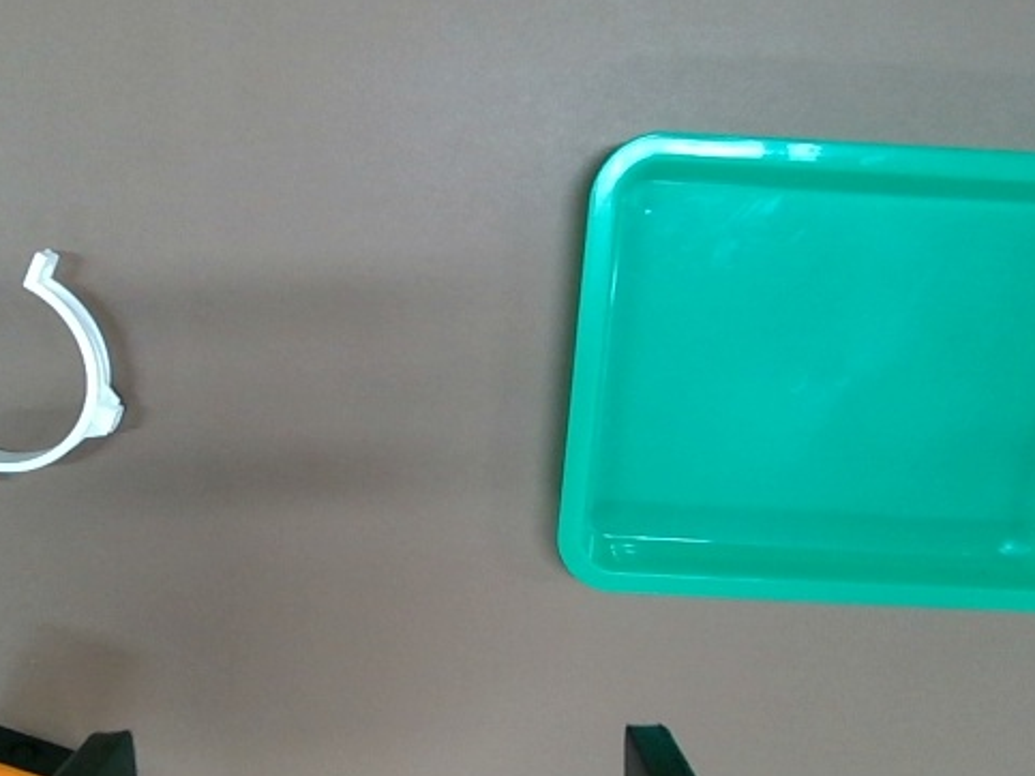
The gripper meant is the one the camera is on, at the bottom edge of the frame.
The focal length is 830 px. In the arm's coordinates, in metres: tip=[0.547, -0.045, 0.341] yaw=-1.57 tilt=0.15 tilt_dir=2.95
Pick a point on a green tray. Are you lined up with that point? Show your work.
Green tray: at (847, 350)
Going straight down, the gripper lands at: (428, 386)
Offset right in the picture ≈ 0.250 m
Offset up in the picture ≈ 0.020 m
Picture right, in the arm's axes = (cos(yaw), sin(yaw)) = (cos(-1.57), sin(-1.57)) = (0.001, -1.000)
Picture up, in the arm's axes = (-sin(yaw), cos(yaw)) = (1.000, 0.001)
Move = offset right * picture right + offset up * picture up = 0.250 * (0.001, -1.000) + 0.020 * (1.000, 0.001) = (0.020, -0.250) m
New position = tip + move = (0.547, -0.045) + (0.020, -0.250) = (0.567, -0.295) m
Distance to move = sqrt(0.020^2 + (-0.250)^2) = 0.251 m
Lined up (within 0.02 m)? 0.251 >= 0.02, so no
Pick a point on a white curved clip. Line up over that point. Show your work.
White curved clip: at (99, 416)
Going straight down, the gripper lands at: (428, 386)
Offset right in the picture ≈ -0.195 m
Offset up in the picture ≈ -0.012 m
Picture right, in the arm's axes = (cos(yaw), sin(yaw)) = (cos(-1.57), sin(-1.57)) = (0.001, -1.000)
Picture up, in the arm's axes = (-sin(yaw), cos(yaw)) = (1.000, 0.001)
Move = offset right * picture right + offset up * picture up = -0.195 * (0.001, -1.000) + (-0.012) * (1.000, 0.001) = (-0.012, 0.195) m
New position = tip + move = (0.547, -0.045) + (-0.012, 0.195) = (0.535, 0.150) m
Distance to move = sqrt((-0.012)^2 + 0.195^2) = 0.195 m
Lined up before moving (within 0.02 m)? 0.195 >= 0.02, so no
